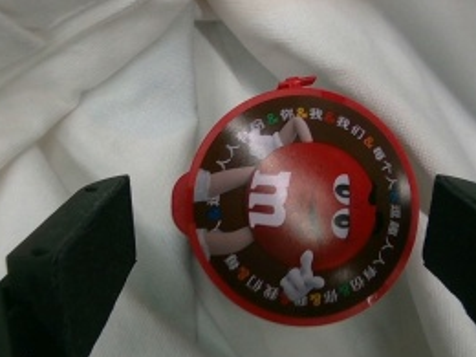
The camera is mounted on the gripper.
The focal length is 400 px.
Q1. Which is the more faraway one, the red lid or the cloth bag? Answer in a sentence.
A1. That's the cloth bag.

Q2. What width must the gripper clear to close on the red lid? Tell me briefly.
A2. Something like 6.3 cm.

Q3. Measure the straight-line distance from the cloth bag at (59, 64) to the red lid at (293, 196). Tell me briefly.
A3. 9.2 cm or so.

